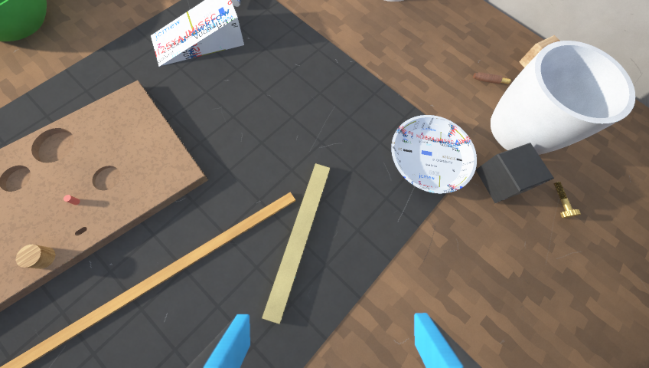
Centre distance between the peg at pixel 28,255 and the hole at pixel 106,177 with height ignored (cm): 7.5 centimeters
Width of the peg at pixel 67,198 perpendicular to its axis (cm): 0.6 centimeters
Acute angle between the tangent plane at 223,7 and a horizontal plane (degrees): 21°
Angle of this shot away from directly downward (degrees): 21°
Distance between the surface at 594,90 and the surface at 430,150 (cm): 15.2 centimeters
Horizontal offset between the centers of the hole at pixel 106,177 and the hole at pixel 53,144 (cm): 6.1 centimeters
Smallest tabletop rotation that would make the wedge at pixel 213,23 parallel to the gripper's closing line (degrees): 21°
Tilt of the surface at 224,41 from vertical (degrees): 0°
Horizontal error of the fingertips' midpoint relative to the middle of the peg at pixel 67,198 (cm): 22.6 centimeters
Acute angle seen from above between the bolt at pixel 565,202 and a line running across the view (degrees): 82°
